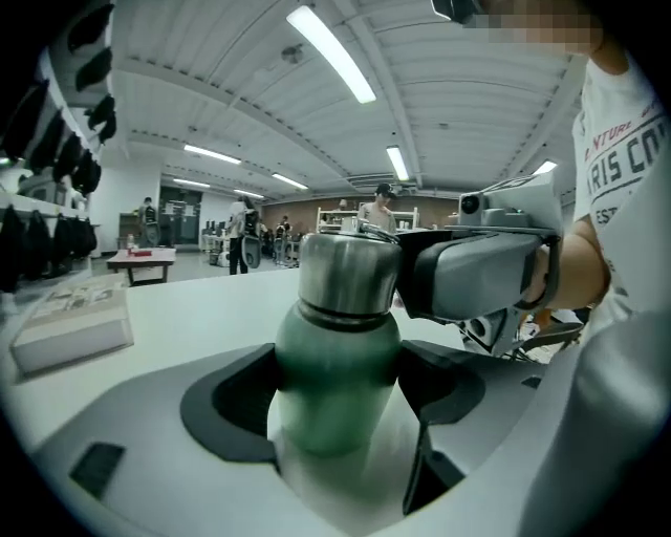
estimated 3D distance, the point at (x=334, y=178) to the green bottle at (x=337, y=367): 5.10 m.
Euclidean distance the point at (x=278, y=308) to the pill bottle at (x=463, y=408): No pill bottle visible.
